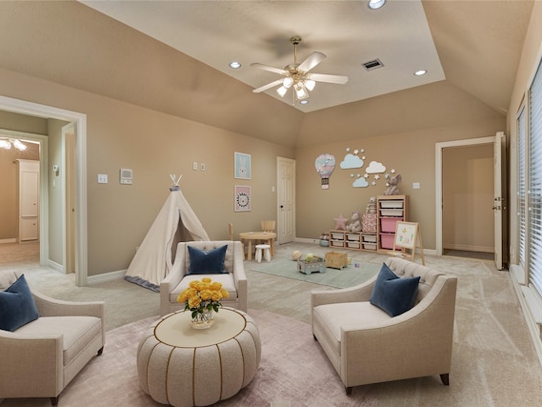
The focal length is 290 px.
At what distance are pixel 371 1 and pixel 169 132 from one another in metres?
3.62

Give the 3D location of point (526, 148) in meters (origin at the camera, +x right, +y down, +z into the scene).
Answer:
(2.79, -0.61, 3.27)

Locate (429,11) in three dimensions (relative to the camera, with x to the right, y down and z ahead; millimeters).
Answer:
(1619, -1968, 3037)

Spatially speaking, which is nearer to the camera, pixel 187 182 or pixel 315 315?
pixel 315 315

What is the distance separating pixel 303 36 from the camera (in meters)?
3.54

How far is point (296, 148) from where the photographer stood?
818 cm

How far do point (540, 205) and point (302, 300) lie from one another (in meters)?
2.43

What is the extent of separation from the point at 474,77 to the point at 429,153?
2.13 m

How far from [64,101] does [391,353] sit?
4574mm

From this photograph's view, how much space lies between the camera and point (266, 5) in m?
2.90

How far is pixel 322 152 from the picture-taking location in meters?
7.69

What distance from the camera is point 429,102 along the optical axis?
223 inches

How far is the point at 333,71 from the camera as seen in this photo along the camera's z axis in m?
4.57

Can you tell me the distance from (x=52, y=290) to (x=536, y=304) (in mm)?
5356

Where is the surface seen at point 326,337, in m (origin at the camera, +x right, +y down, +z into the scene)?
(0.39, 0.95, 2.06)

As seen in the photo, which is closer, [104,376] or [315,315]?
[104,376]

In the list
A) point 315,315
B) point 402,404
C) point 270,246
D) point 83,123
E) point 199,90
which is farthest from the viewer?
point 270,246

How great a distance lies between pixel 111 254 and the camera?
14.2ft

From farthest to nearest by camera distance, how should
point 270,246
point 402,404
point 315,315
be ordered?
point 270,246, point 315,315, point 402,404

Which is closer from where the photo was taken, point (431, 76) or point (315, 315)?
point (315, 315)

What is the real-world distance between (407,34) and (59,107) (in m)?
4.46

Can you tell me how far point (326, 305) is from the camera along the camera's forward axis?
2.30 m

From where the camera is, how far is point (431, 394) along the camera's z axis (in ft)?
5.88
